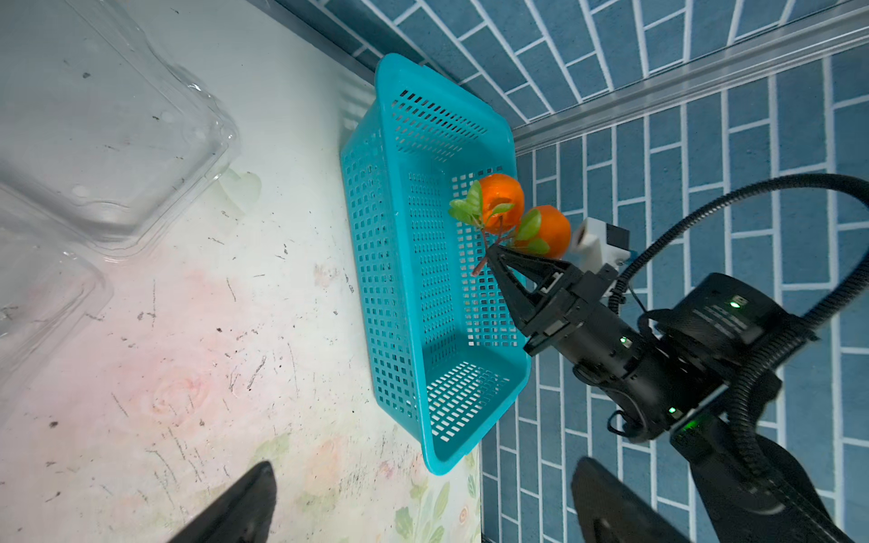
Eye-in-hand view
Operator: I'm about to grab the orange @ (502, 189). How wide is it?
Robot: My estimate is 4.8 cm.
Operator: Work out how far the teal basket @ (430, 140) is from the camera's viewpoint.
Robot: 38.5 cm or so.
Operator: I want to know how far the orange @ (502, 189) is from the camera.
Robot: It's 32.9 cm away.
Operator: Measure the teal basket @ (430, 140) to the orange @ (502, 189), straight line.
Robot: Close to 12.2 cm.
